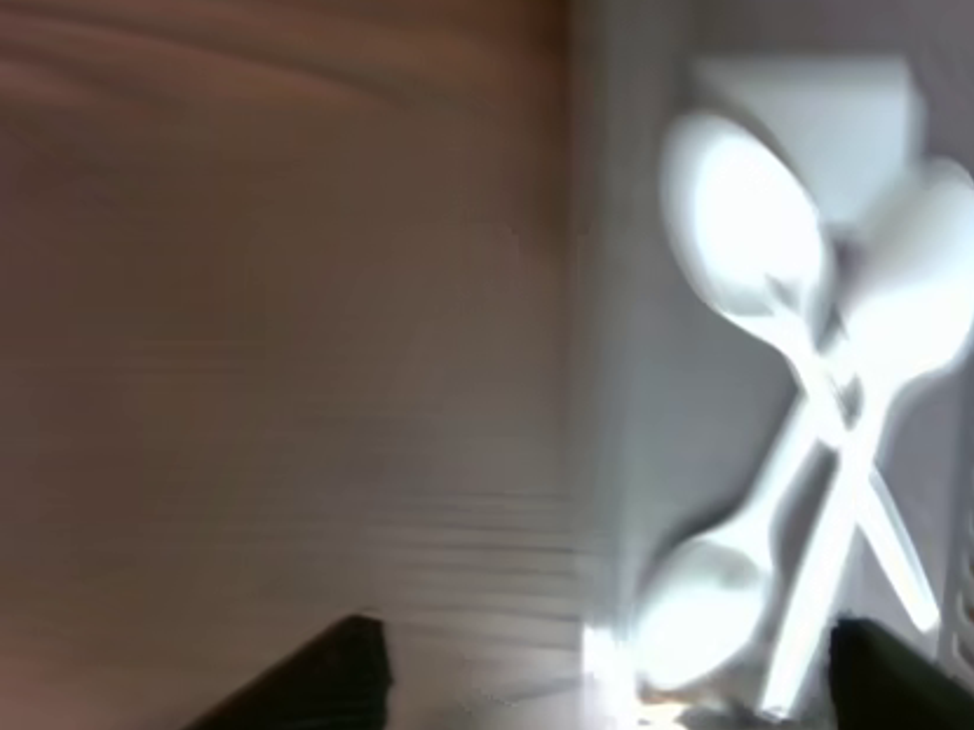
fingertips → the spoon located at (752, 249):
15.5 cm.
